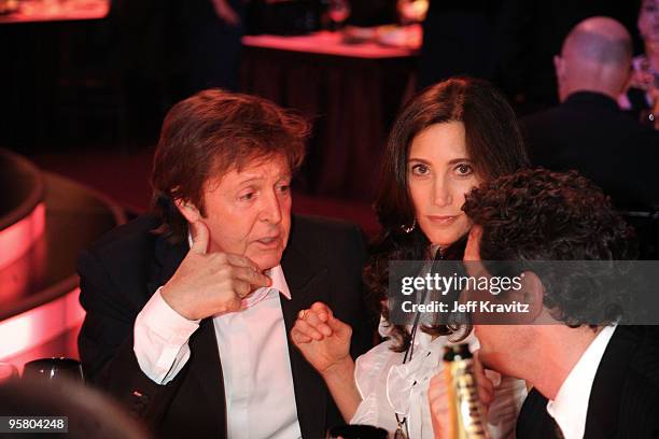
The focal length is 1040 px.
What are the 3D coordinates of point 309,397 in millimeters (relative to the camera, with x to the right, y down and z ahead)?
(-46, 408, 2377)

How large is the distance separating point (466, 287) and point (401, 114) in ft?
1.90

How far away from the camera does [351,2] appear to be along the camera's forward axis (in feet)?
24.1

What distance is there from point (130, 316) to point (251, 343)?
0.29 m

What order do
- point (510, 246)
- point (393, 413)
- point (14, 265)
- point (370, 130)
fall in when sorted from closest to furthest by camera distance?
point (510, 246) → point (393, 413) → point (14, 265) → point (370, 130)

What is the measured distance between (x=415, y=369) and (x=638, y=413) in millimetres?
547

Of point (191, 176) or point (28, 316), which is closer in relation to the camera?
point (191, 176)

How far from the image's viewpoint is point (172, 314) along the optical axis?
2156mm

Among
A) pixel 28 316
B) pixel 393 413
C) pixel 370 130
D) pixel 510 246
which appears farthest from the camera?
pixel 370 130

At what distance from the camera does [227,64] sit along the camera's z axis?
22.6ft

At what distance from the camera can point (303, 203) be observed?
6.60 m

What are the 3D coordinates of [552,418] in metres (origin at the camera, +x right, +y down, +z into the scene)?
(0.39, 0.35, 1.81)

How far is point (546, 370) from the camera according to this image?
1736mm

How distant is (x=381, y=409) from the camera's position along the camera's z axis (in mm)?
2166

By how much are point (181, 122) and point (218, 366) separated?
22.6 inches

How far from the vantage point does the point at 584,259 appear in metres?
1.68

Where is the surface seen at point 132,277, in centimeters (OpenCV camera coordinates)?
(-46, 14, 245)

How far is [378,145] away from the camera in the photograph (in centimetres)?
652

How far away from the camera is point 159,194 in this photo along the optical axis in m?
2.54

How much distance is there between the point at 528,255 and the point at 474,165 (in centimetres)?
58

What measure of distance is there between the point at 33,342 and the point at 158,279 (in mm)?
1173

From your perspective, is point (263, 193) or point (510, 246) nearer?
point (510, 246)

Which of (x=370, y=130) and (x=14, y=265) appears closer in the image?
(x=14, y=265)
